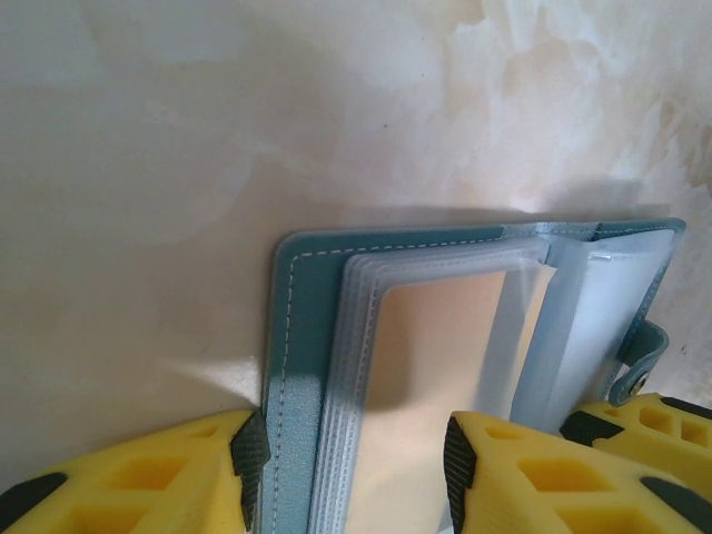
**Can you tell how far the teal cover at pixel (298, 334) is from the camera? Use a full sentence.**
The teal cover at pixel (298, 334) sits 8.4 centimeters from the camera.

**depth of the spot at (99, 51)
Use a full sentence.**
The camera is separated from the spot at (99, 51) by 5.4 centimeters.

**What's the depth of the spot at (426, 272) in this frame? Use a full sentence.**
The distance from the camera to the spot at (426, 272) is 8.7 centimeters.

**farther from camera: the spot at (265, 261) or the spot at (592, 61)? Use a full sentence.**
Between the spot at (265, 261) and the spot at (592, 61), the greater distance from the camera belongs to the spot at (592, 61).

